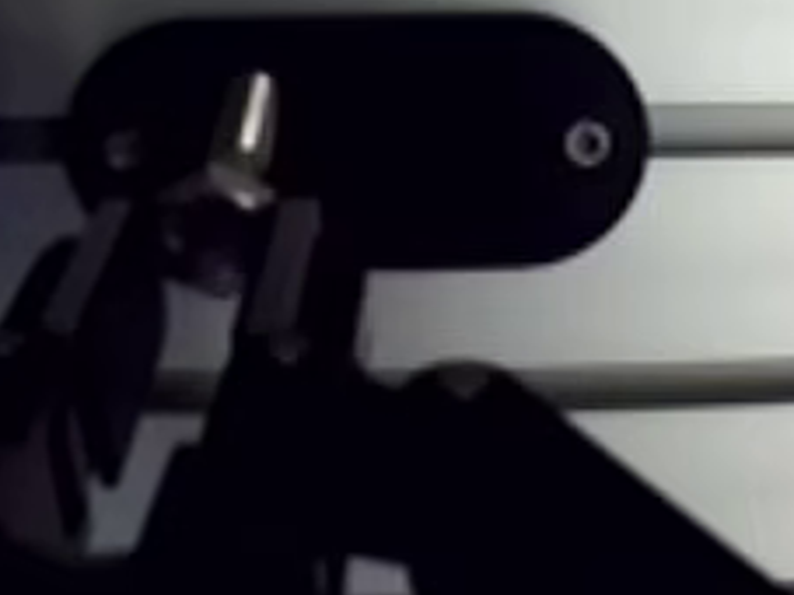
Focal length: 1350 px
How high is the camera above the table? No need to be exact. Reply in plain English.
The camera is at 242 mm.
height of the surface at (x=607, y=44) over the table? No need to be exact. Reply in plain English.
It's 0 mm up.
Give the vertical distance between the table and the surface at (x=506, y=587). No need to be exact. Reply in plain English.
Its height is 131 mm.
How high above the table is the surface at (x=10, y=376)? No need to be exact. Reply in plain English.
It's 118 mm up.
